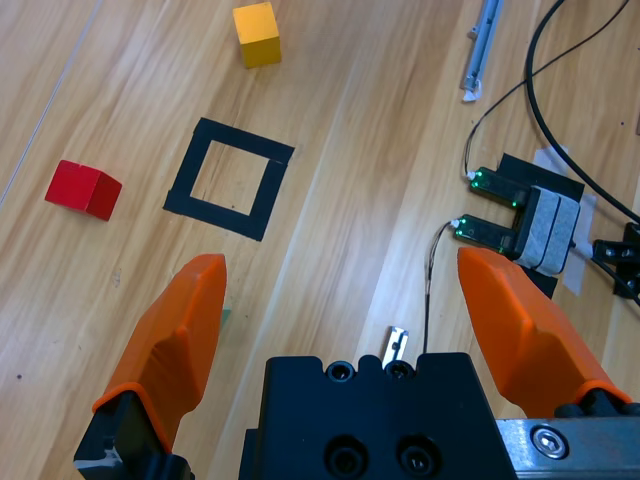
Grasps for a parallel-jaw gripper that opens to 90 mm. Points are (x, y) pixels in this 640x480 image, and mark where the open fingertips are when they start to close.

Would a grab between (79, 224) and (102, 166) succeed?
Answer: Yes

